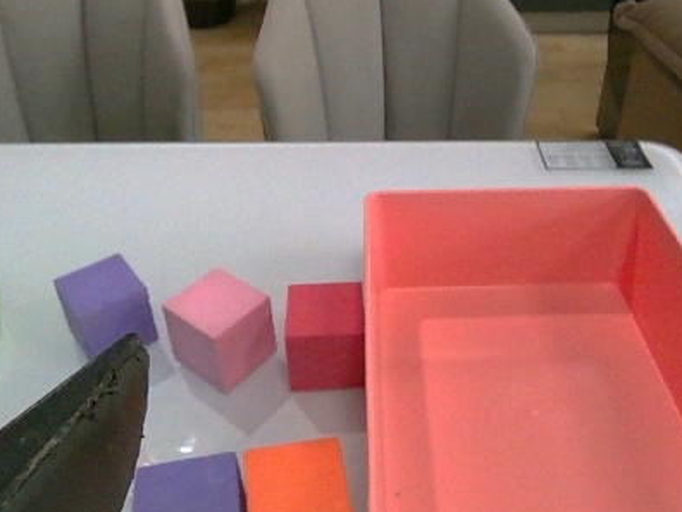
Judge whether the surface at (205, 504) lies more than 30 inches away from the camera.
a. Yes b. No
b
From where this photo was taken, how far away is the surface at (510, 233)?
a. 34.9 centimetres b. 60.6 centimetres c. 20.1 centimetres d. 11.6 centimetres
b
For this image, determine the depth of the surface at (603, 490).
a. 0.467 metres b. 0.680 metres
a
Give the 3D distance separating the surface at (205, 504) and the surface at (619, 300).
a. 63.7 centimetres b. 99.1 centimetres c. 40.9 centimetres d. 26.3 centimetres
c
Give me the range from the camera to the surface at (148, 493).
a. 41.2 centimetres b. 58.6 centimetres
a
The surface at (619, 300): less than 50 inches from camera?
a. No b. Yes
b
